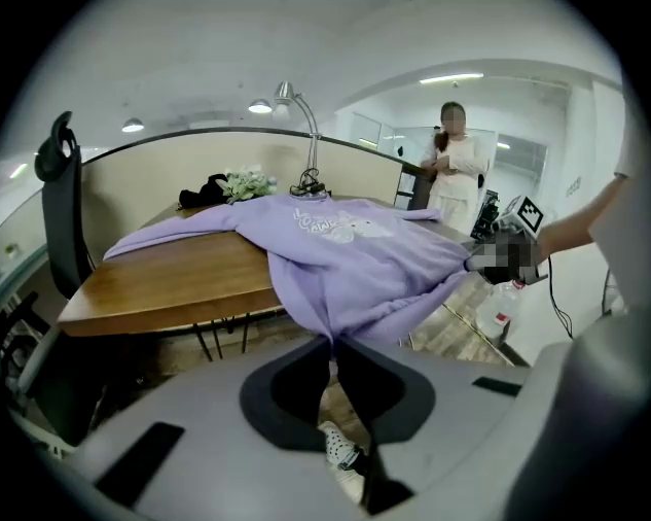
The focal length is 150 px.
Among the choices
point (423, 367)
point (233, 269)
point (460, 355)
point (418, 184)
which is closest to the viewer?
point (423, 367)

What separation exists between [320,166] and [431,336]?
1.27 meters

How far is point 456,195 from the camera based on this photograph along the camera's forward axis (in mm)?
819

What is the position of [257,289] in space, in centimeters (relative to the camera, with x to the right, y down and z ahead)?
(-6.7, 2.9, 14.6)

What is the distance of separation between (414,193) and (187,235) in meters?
1.46

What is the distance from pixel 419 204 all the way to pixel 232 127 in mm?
1441

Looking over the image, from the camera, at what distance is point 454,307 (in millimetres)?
1162

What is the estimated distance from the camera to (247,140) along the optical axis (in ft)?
1.56

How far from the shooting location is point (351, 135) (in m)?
2.88

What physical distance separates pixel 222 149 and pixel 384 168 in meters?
0.83

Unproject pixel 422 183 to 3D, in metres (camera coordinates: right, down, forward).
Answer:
(0.834, -0.665, 1.129)

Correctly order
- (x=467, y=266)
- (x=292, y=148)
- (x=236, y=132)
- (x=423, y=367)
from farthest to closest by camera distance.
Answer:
(x=292, y=148)
(x=236, y=132)
(x=467, y=266)
(x=423, y=367)

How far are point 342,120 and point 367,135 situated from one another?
75.9 centimetres

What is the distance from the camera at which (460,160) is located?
0.73m

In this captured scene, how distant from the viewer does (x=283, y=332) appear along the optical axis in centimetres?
88.0

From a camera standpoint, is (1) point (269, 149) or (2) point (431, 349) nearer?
(1) point (269, 149)

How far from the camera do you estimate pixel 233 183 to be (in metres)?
0.41

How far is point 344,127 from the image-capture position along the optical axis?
2.69 m

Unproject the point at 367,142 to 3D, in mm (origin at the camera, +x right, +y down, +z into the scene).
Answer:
(992, -2814, 3098)

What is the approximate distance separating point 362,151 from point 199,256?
2.799ft

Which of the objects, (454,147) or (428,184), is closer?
(454,147)

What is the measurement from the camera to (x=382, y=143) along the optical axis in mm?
3209

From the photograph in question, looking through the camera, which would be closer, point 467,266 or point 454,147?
point 467,266
